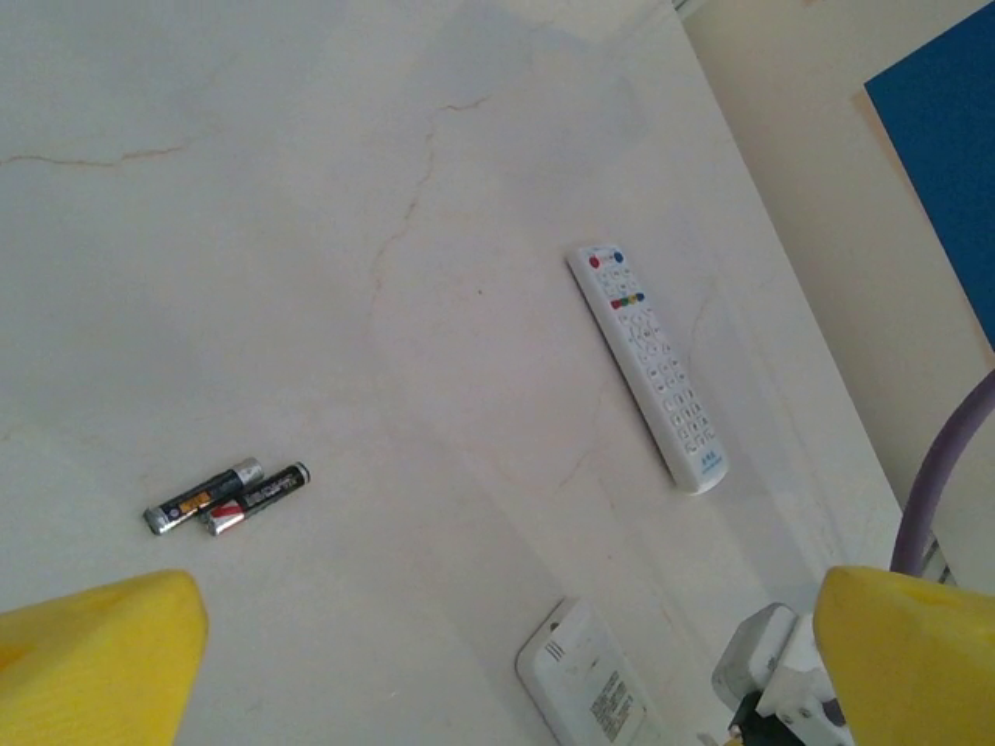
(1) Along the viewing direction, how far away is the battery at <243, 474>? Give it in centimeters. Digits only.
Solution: 23.4
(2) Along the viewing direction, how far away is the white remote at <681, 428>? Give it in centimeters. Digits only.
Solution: 40.3
